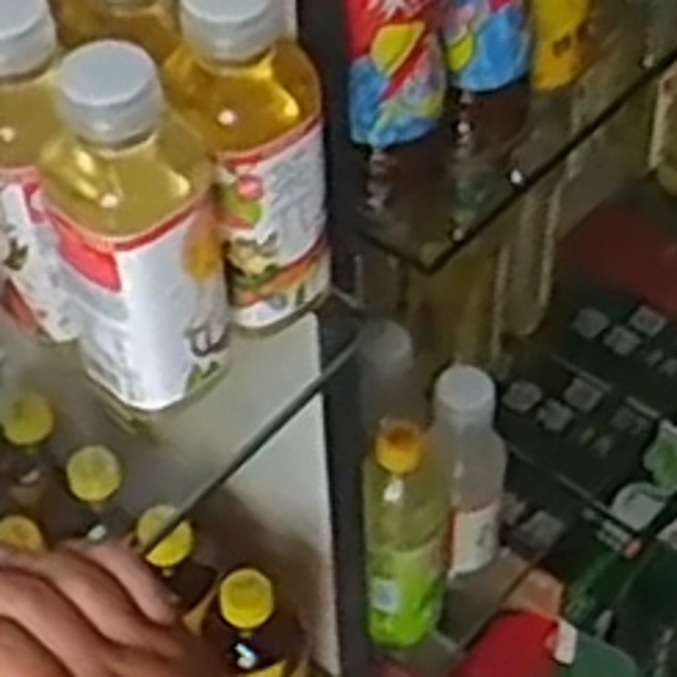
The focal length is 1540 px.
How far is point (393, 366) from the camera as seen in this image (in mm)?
1050

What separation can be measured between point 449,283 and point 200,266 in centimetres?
59.8

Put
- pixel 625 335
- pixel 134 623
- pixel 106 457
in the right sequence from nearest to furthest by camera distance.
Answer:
pixel 134 623 → pixel 106 457 → pixel 625 335

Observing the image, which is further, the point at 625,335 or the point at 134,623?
the point at 625,335

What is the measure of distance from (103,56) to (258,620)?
0.410 meters

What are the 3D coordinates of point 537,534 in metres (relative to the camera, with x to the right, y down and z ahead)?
(0.189, 0.186, 1.447)

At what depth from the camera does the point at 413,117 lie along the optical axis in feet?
2.446

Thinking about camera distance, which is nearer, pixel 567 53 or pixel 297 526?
pixel 567 53

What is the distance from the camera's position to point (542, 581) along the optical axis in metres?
1.373

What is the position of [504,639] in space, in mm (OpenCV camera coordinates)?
(153, 278, 1412)

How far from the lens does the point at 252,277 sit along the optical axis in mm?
718

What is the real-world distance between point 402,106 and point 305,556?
1.297ft

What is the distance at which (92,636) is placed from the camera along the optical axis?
644mm

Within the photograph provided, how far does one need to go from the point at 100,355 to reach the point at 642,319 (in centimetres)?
101.5

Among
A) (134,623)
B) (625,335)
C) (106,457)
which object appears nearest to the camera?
(134,623)

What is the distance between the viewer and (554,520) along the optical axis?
1.431 m

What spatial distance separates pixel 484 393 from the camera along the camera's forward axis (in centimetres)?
103.0

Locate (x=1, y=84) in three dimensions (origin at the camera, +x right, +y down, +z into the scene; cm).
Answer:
(-14.1, -10.6, 64.9)

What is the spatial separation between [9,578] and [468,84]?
339 millimetres

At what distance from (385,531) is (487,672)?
42.9cm

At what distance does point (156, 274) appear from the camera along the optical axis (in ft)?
2.138

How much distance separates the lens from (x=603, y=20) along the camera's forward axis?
1.394 metres

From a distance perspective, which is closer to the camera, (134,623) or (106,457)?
(134,623)
